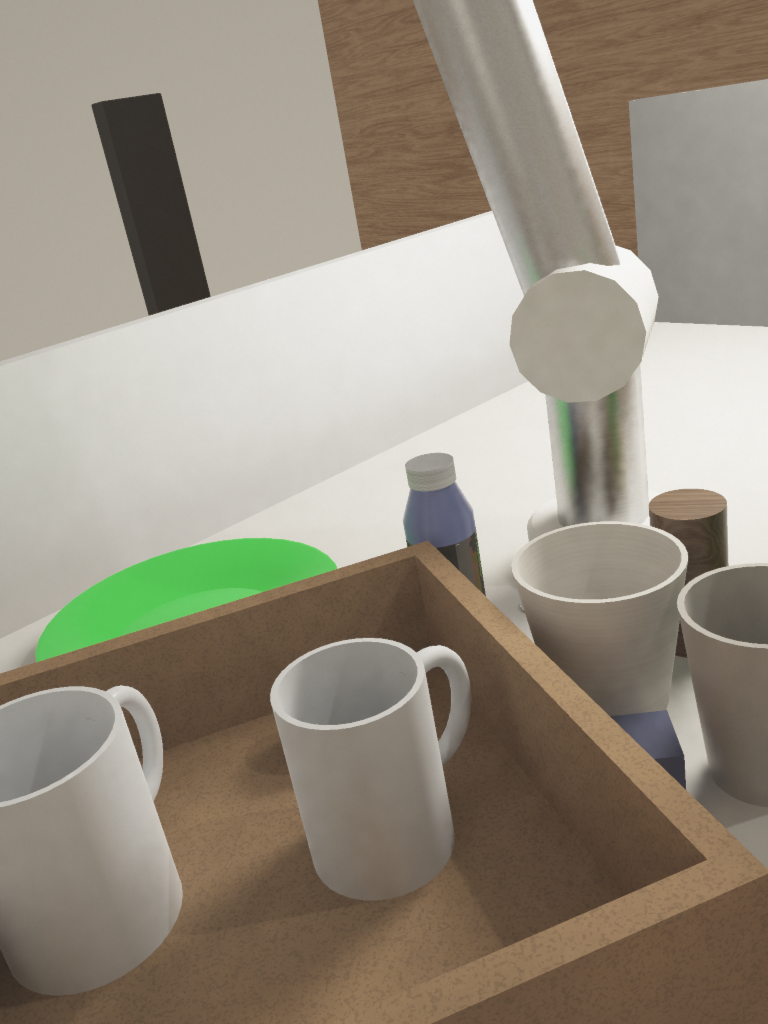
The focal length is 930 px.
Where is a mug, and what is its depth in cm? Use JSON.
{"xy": [371, 763], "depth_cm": 37.8}
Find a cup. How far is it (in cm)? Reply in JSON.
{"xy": [611, 631], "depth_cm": 44.9}
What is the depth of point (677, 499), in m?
0.524
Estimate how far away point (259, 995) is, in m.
0.373
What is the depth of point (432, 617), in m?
0.550
